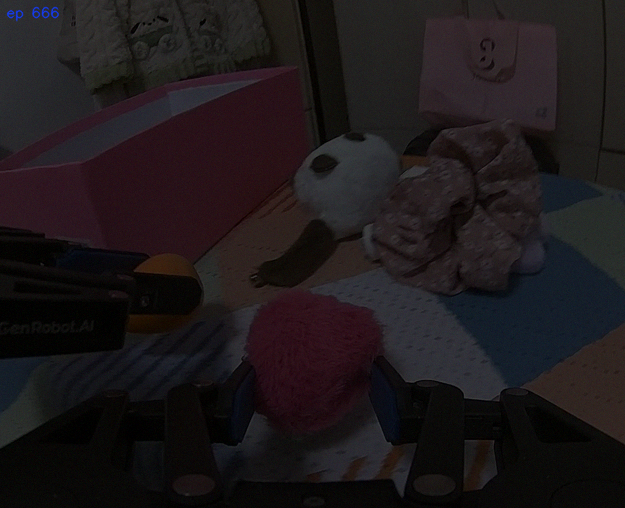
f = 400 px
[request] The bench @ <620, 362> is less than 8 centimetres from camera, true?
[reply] no
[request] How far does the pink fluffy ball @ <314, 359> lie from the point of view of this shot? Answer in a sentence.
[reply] Relative to the camera, the pink fluffy ball @ <314, 359> sits at a depth of 12.6 centimetres.
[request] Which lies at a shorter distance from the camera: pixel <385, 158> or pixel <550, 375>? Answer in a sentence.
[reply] Between pixel <385, 158> and pixel <550, 375>, the one more in the foreground is pixel <550, 375>.
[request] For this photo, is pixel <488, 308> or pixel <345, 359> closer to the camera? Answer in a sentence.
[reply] In this photo, of pixel <488, 308> and pixel <345, 359>, the one closer to the camera is pixel <345, 359>.
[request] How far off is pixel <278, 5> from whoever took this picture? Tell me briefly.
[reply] Pixel <278, 5> sits 108.6 centimetres from the camera.
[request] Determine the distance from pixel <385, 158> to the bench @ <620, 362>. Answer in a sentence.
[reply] Measured in 3D, the distance from pixel <385, 158> to the bench @ <620, 362> is 20.7 centimetres.
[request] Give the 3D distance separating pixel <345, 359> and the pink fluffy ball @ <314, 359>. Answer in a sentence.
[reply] The direct distance between pixel <345, 359> and the pink fluffy ball @ <314, 359> works out to 1.0 centimetres.
